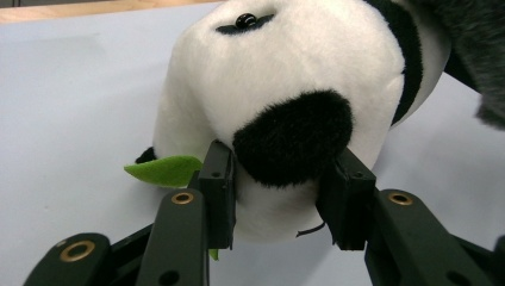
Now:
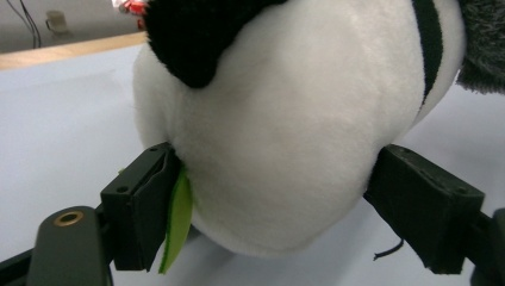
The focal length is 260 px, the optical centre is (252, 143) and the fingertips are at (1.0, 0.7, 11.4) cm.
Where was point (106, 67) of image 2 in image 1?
[90, 30]
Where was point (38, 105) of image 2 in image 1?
[25, 60]
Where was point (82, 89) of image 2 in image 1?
[67, 50]
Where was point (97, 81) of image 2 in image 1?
[81, 43]
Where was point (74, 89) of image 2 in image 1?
[59, 49]
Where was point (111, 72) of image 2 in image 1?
[95, 35]
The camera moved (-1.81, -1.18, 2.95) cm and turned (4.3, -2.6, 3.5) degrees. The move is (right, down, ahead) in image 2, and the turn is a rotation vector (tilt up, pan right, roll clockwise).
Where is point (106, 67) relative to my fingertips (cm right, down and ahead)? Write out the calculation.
Match in image 1: (90, 30)
Lens distortion: small
With the camera's turn undone = (90, 30) rotated by (-4.3, 2.6, -3.5) degrees = (104, 64)
Parallax in y = 64 - 67 = -3 px, too small to triangulate
Depth by eye ~ 24.2 cm
Right of the camera ~ -13.8 cm
Down from the camera ~ -7.2 cm
Offset = (right, down, depth) - fingertips = (-13.8, -7.2, 24.2) - (1.0, 0.7, 11.4) = (-14.8, -7.9, 12.8) cm
If I closed now, would that point be between the fingertips? no
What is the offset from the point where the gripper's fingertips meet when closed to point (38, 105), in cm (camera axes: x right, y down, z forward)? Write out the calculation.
Match in image 1: (25, 60)
Lens distortion: small
With the camera's turn undone = (25, 60) rotated by (-4.3, 2.6, -3.5) degrees = (45, 96)
Parallax in y = 96 - 105 = -9 px, too small to triangulate
Depth by eye ~ 19.2 cm
Right of the camera ~ -16.0 cm
Down from the camera ~ -2.8 cm
Offset = (right, down, depth) - fingertips = (-16.0, -2.8, 19.2) - (1.0, 0.7, 11.4) = (-17.0, -3.5, 7.8) cm
If I closed now, would that point be between the fingertips? no
